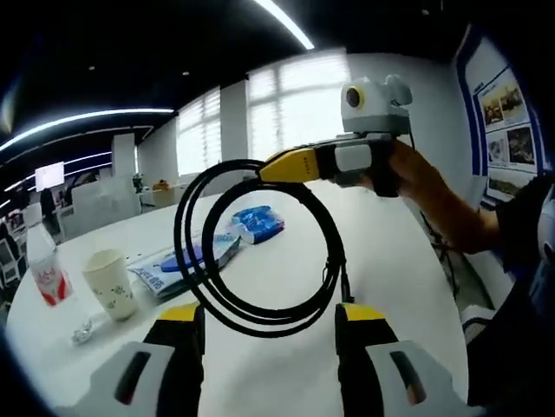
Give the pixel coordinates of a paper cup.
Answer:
(111, 282)

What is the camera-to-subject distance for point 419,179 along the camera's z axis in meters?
0.16

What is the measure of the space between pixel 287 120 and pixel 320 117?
497mm

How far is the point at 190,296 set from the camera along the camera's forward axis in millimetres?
225

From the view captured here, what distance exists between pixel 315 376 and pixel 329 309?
0.09m

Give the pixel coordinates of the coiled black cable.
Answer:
(260, 248)

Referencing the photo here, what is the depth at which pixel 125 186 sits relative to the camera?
826 mm

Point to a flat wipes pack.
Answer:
[186,261]

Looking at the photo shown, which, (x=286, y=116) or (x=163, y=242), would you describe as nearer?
(x=163, y=242)

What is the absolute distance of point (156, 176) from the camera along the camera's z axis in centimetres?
482.8

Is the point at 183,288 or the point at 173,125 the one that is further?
the point at 173,125

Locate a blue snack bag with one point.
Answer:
(257, 222)

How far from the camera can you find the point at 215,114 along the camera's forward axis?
300.6cm

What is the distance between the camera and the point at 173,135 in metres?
3.84

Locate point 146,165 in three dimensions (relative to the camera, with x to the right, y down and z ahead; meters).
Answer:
(-4.481, -1.933, 5.064)

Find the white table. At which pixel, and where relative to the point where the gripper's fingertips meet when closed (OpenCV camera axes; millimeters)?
[286, 287], offset (19, 43, 123)

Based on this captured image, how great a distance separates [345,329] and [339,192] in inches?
41.45

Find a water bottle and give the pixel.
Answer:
(43, 265)

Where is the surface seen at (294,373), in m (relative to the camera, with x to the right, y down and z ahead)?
(0.017, 0.132, 0.119)

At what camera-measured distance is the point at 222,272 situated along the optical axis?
11.42 inches

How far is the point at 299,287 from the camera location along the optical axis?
0.808 feet

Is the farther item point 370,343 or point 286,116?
point 286,116

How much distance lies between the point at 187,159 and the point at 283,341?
174.95 inches
